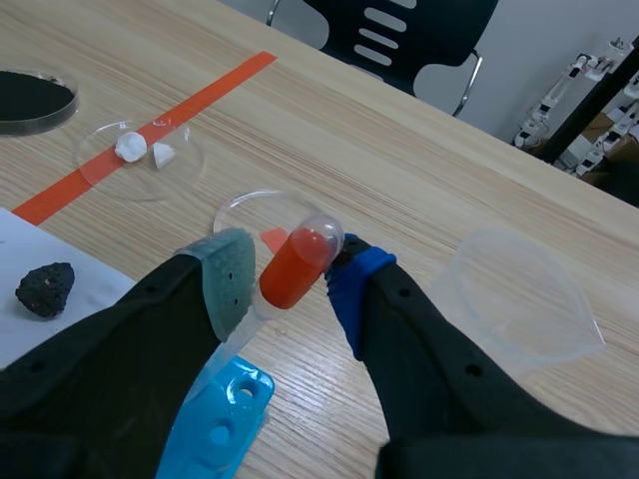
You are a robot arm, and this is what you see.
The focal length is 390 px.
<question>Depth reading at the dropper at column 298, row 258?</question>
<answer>9.6 centimeters</answer>
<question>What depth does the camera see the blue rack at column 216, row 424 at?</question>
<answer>13.9 centimeters</answer>
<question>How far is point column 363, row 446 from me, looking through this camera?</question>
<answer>21.7 centimeters</answer>
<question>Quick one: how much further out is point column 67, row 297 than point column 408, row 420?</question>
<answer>14.3 centimeters</answer>
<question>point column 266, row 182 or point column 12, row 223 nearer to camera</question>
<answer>point column 12, row 223</answer>
